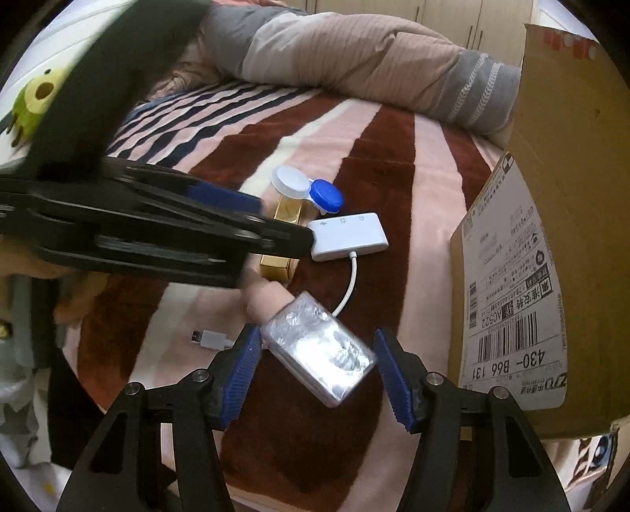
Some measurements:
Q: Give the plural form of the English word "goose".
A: Geese
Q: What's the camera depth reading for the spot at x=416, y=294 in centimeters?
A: The depth is 14.9 cm.
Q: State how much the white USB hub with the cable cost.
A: Can't tell from the photo
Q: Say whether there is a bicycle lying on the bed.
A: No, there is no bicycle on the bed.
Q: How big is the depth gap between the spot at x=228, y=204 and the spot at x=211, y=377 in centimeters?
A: Depth difference is 8.0 cm.
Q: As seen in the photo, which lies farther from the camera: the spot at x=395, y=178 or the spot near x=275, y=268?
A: The farther one is the spot at x=395, y=178.
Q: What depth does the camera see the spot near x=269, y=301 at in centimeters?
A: Around 12.5 cm.
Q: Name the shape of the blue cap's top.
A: Round
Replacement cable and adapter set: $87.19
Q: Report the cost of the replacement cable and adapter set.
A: The replacement cable and adapter set costs $87.19.
